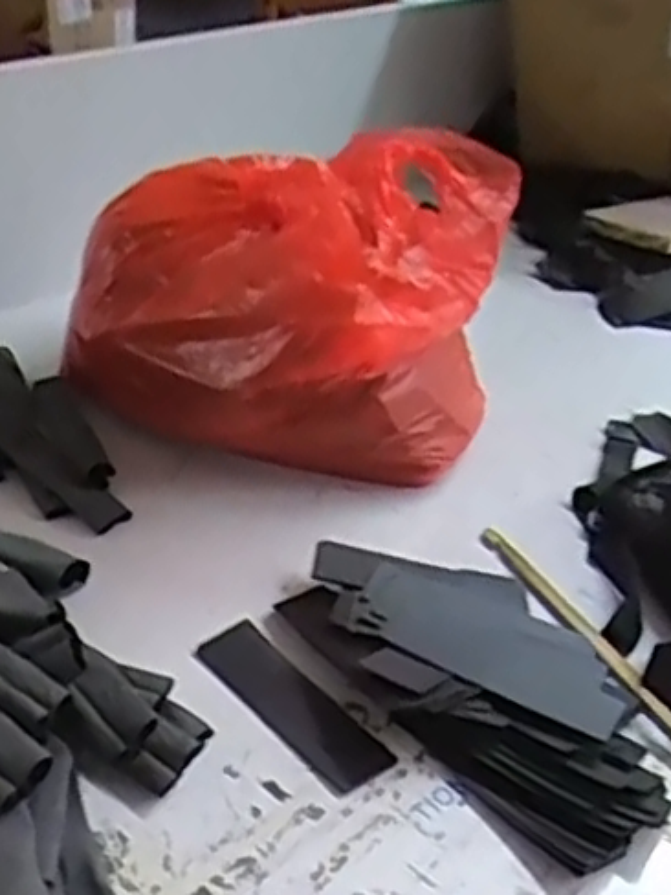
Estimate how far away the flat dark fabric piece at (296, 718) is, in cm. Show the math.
Edges: (215, 635), (370, 779)
True span ≈ 13.6 cm
Apparent span = sqrt((370 - 215)^2 + (779 - 635)^2) = 212 px
Focal length ≈ 1070 px
Depth = focal length * true span / apparent span = 1070 * 13.6 / 212 = 68.6 cm
